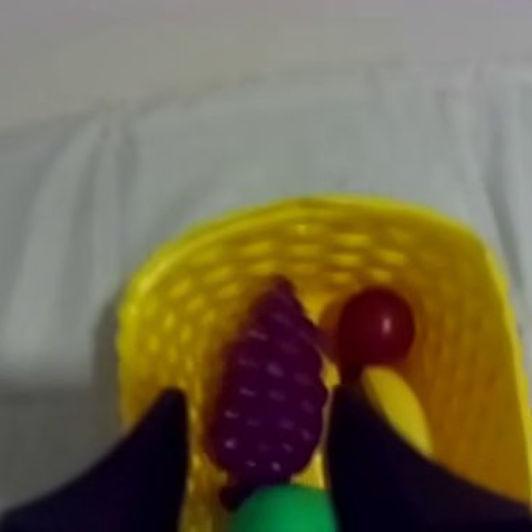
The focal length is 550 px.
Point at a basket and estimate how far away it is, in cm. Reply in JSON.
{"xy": [178, 283], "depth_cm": 26.9}
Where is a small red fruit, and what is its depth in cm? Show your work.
Pixel: (377, 326)
Edges: (334, 340), (414, 317)
Apparent size = √((414 - 334)² + (340 - 317)²) = 83 px
Actual size ≈ 5.0 cm
Depth = focal length · actual size / apparent size = 550 · 5.0 / 83 = 33.1 cm
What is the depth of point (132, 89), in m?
0.398
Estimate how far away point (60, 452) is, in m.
0.332
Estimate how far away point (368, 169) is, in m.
0.378
